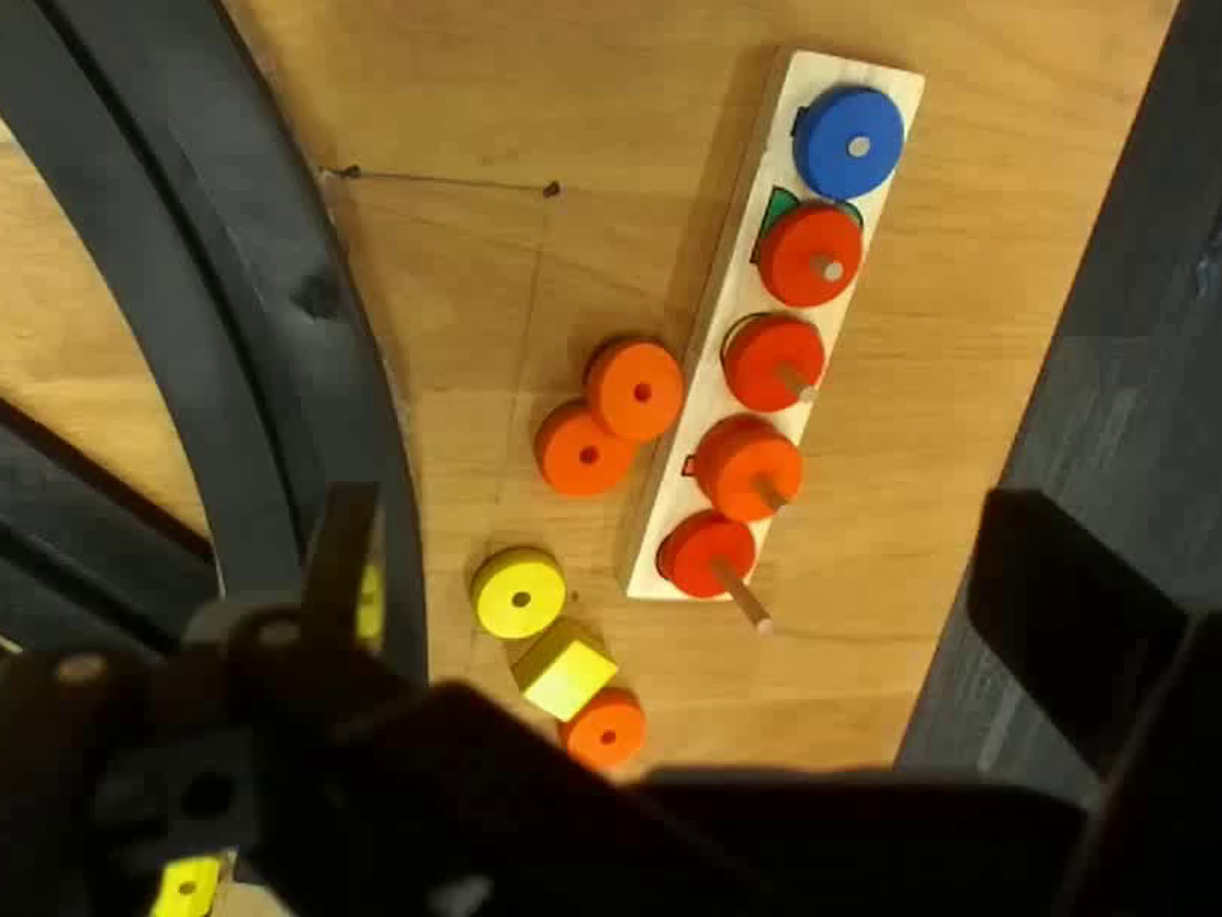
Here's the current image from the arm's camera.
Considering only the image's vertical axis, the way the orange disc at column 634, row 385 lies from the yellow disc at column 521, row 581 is up.
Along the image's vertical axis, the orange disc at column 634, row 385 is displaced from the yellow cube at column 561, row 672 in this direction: up.
